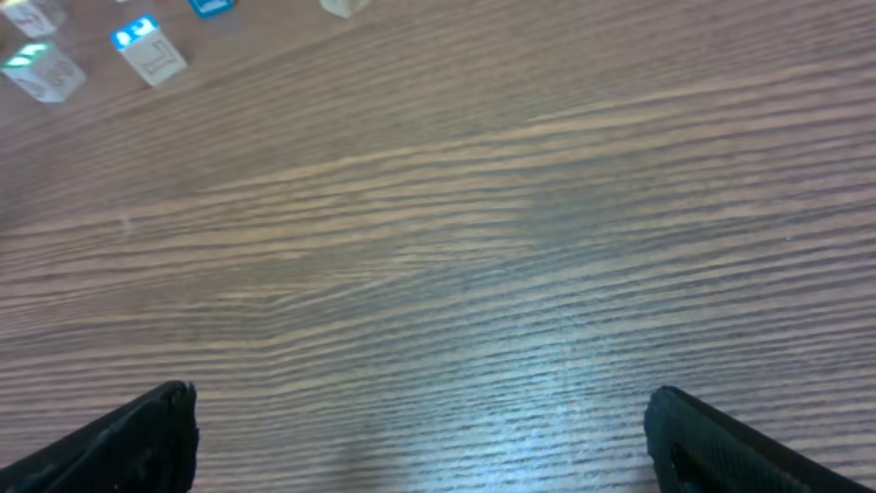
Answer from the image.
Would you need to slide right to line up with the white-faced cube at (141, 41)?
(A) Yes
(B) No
B
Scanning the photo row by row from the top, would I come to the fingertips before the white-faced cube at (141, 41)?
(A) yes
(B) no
B
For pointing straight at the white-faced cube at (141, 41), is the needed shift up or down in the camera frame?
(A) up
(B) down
A
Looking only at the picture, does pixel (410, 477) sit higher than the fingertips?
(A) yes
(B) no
B
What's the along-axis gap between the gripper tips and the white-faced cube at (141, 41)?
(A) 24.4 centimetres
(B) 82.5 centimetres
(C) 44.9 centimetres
A
